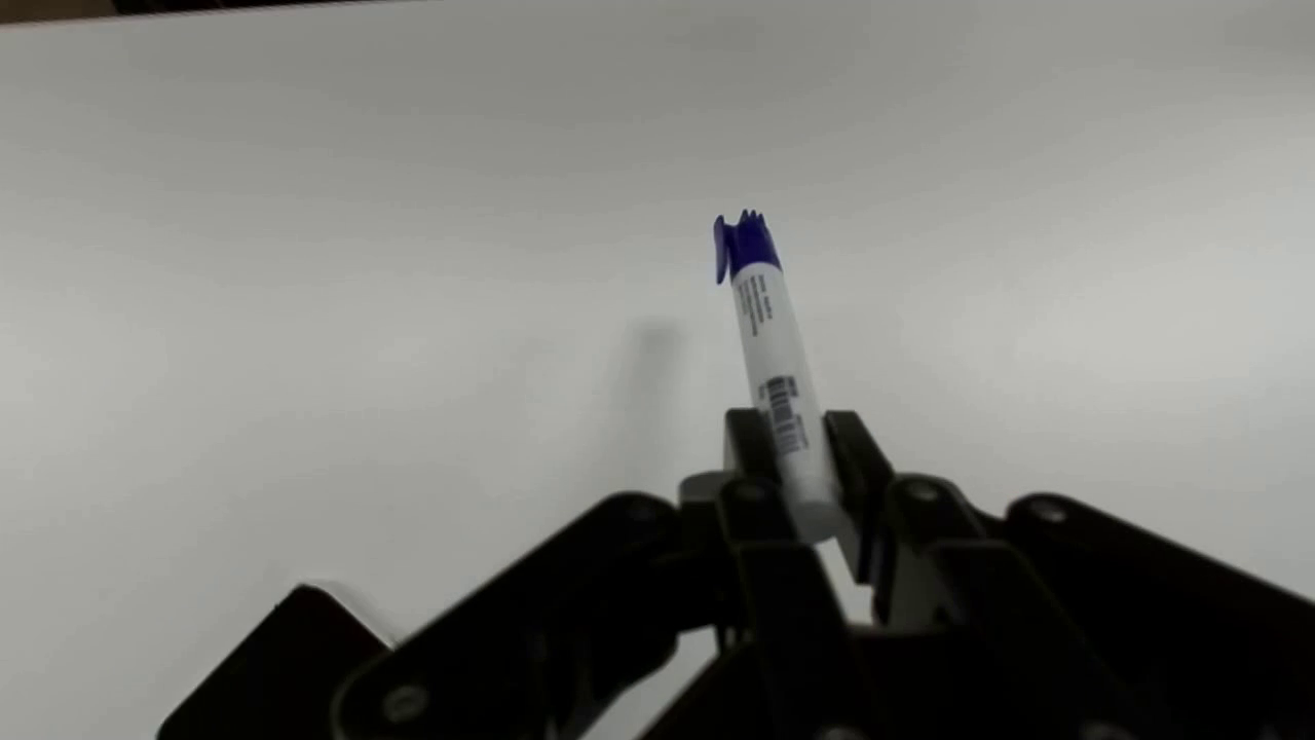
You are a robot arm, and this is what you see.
distance camera to the marker located at (783,394) (cm) = 17
